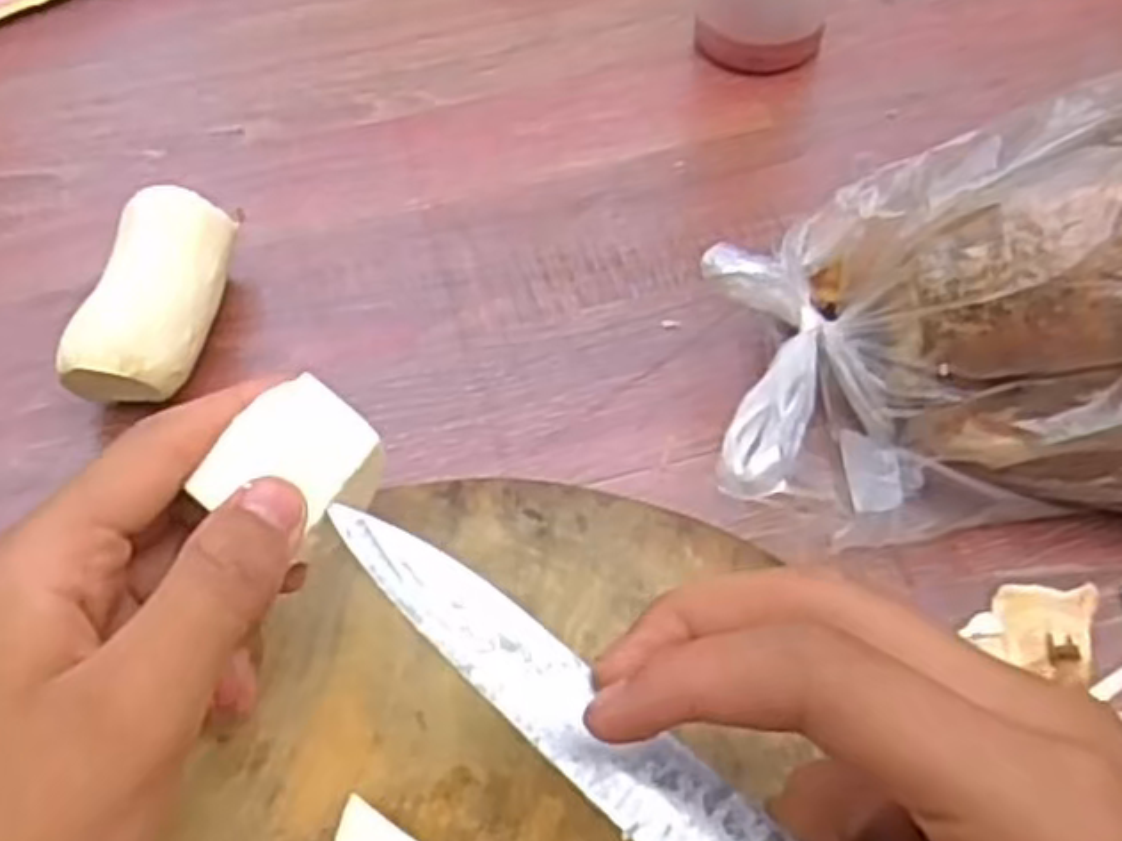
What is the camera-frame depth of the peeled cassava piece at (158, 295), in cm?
36.9
